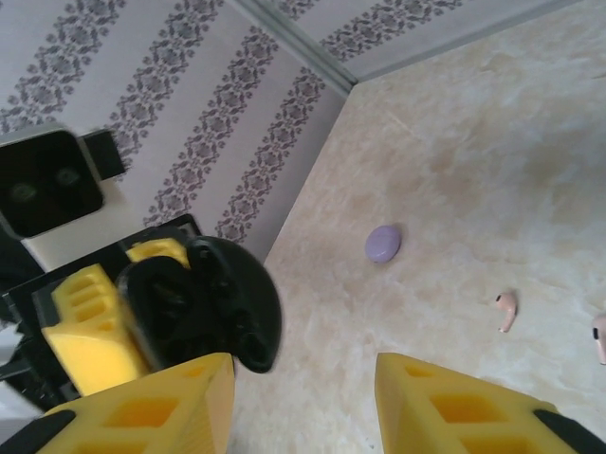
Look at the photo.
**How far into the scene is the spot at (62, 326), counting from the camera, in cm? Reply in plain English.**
The spot at (62, 326) has a depth from the camera of 12.7 centimetres.

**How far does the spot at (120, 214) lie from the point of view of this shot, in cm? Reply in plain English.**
The spot at (120, 214) lies at roughly 20.0 centimetres from the camera.

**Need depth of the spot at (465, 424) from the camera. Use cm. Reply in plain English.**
Looking through the camera, the spot at (465, 424) is about 6.0 centimetres away.

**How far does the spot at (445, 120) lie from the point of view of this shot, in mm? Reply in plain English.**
The distance between the lens and the spot at (445, 120) is 504 millimetres.

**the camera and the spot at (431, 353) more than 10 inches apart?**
Yes.

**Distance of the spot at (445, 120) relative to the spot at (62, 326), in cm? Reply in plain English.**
Measured in 3D, the distance from the spot at (62, 326) to the spot at (445, 120) is 50.0 centimetres.

